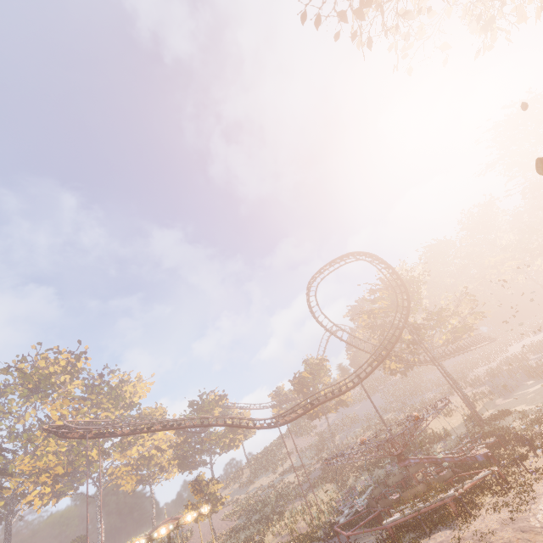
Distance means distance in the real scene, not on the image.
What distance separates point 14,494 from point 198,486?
35552mm

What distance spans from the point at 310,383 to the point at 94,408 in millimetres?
42806

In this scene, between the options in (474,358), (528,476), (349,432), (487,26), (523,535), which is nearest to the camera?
(523,535)

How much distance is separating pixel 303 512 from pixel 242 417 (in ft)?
37.1

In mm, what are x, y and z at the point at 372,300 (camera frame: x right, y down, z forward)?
(15136, 4370, 40531)

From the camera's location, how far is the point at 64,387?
190 feet

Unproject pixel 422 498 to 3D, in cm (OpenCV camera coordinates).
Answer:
(772, 1163, 1391)

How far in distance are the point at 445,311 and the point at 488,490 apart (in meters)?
28.3

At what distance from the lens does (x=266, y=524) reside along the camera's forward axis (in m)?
31.9

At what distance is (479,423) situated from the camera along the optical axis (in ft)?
81.3

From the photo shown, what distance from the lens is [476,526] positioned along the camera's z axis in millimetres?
10664

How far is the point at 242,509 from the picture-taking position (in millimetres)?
42656

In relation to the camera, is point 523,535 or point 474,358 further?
point 474,358

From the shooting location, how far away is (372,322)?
142 ft

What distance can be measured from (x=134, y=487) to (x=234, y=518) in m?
28.2

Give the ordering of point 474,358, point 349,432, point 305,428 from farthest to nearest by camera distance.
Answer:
1. point 305,428
2. point 474,358
3. point 349,432

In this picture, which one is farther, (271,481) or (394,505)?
(271,481)

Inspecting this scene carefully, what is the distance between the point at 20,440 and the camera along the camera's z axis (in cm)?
4344

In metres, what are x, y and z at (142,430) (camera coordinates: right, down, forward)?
(-15.38, 18.91, 32.28)

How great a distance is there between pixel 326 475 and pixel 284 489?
8.01m

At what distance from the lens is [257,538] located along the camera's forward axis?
1078 inches

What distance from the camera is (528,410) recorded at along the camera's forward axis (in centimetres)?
2273

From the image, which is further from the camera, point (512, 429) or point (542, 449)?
point (512, 429)
